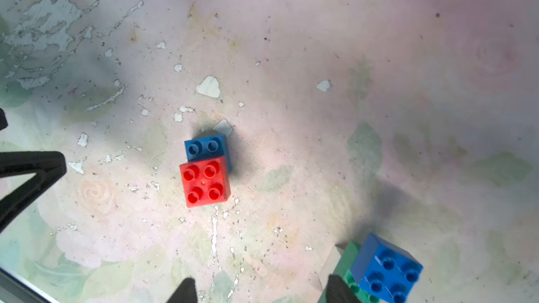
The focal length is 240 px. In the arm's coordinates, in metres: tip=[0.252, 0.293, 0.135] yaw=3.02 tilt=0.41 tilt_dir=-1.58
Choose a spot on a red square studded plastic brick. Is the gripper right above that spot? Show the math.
Red square studded plastic brick: at (204, 174)
Going straight down, the gripper lands at: (262, 201)
Error right in the image: about -0.043 m
Error up in the image: about 0.028 m
Image right, in the arm's axes = (cos(yaw), sin(yaw)) = (cos(3.02), sin(3.02)) = (-0.993, 0.121)
Image up, in the arm's axes = (-sin(yaw), cos(yaw)) = (-0.121, -0.993)
Move = error right * image right + error up * image up = -0.043 * (-0.993, 0.121) + 0.028 * (-0.121, -0.993) = (0.039, -0.033) m
Target = tip + move = (0.252, 0.293) + (0.039, -0.033) = (0.291, 0.260) m
Length of the move = sqrt(0.039^2 + (-0.033)^2) = 0.051 m
Lined up (within 0.02 m)? 0.051 >= 0.02, so no
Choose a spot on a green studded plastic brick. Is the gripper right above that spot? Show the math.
Green studded plastic brick: at (349, 256)
Going straight down, the gripper lands at: (262, 201)
Error right in the image: about 0.069 m
Error up in the image: about -0.032 m
Image right, in the arm's axes = (cos(yaw), sin(yaw)) = (cos(3.02), sin(3.02)) = (-0.993, 0.121)
Image up, in the arm's axes = (-sin(yaw), cos(yaw)) = (-0.121, -0.993)
Move = error right * image right + error up * image up = 0.069 * (-0.993, 0.121) + (-0.032) * (-0.121, -0.993) = (-0.065, 0.040) m
Target = tip + move = (0.252, 0.293) + (-0.065, 0.040) = (0.187, 0.333) m
Length of the move = sqrt((-0.065)^2 + 0.040^2) = 0.076 m
Lined up (within 0.02 m)? 0.076 >= 0.02, so no
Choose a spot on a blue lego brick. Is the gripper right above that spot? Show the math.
Blue lego brick: at (384, 268)
Going straight down, the gripper lands at: (262, 201)
Error right in the image: about 0.079 m
Error up in the image: about -0.023 m
Image right, in the arm's axes = (cos(yaw), sin(yaw)) = (cos(3.02), sin(3.02)) = (-0.993, 0.121)
Image up, in the arm's axes = (-sin(yaw), cos(yaw)) = (-0.121, -0.993)
Move = error right * image right + error up * image up = 0.079 * (-0.993, 0.121) + (-0.023) * (-0.121, -0.993) = (-0.076, 0.032) m
Target = tip + move = (0.252, 0.293) + (-0.076, 0.032) = (0.176, 0.325) m
Length of the move = sqrt((-0.076)^2 + 0.032^2) = 0.082 m
Lined up (within 0.02 m)? 0.082 >= 0.02, so no
